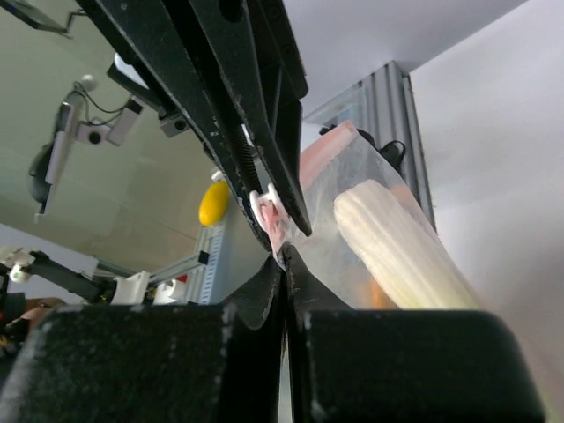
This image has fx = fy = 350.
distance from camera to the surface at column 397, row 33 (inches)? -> 24.1 in
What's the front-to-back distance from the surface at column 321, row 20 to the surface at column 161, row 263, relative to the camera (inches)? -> 57.4 in
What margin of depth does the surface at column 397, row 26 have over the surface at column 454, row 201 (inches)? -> 6.4 in
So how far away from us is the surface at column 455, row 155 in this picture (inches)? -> 18.5 in
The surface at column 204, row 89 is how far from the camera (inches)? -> 5.1 in
